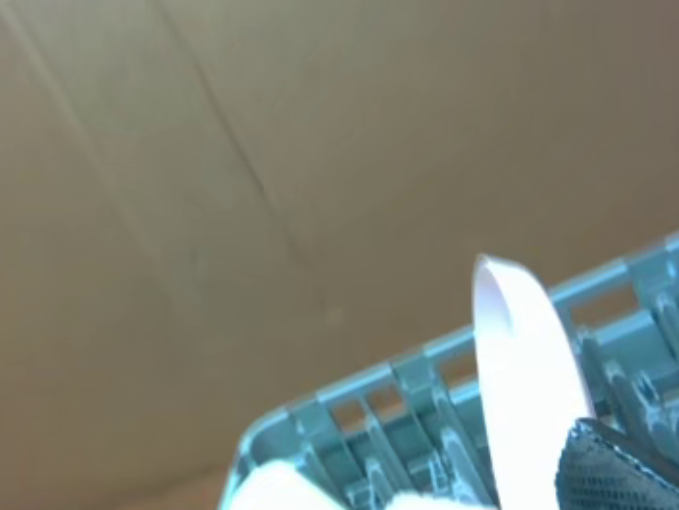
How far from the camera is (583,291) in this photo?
1.610 feet

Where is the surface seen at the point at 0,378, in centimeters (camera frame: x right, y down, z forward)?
(-42.5, 15.6, 74.3)

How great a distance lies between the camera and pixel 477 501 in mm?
455

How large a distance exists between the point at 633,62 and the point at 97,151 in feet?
1.680

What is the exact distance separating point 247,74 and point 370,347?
308mm

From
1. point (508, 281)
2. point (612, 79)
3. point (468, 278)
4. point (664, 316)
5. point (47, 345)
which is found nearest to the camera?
point (508, 281)

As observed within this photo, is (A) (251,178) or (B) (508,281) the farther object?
(A) (251,178)

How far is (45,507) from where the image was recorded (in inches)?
31.77

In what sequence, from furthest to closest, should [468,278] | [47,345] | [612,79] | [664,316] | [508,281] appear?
[47,345] > [468,278] > [612,79] > [664,316] > [508,281]

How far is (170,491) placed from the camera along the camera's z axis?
741mm

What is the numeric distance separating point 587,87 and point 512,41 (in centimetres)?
7.7

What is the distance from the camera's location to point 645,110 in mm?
570

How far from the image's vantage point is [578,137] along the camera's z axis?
1.910 ft

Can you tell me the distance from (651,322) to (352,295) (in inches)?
10.77

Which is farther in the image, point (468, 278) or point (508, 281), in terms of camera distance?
point (468, 278)

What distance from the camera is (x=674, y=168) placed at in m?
0.584

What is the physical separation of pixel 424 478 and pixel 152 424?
0.366 meters

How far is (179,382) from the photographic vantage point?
715mm

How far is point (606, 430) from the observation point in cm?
9.3

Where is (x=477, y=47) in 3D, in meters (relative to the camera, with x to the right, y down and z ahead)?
(0.121, -0.185, 0.563)

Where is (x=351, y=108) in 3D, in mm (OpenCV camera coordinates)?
(9, -139, 590)

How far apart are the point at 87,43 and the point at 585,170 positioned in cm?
49.2

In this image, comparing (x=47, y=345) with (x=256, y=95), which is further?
(x=47, y=345)
